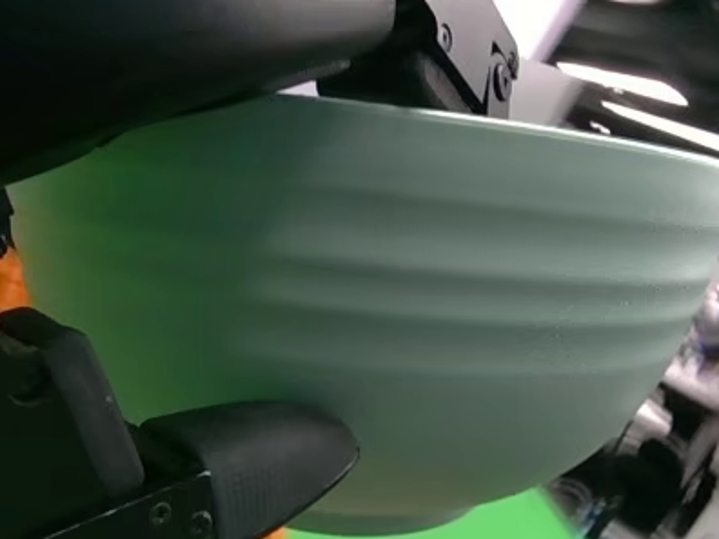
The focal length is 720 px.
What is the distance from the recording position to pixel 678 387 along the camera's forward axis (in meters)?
2.624

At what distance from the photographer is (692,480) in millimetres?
2800

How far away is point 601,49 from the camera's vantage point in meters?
5.442

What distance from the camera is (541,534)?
71.6cm

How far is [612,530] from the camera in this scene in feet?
9.688

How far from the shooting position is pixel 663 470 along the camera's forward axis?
2.911m

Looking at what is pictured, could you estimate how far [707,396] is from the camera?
2.627 metres

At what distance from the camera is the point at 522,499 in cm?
76.5

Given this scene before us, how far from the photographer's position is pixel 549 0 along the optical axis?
2332 mm
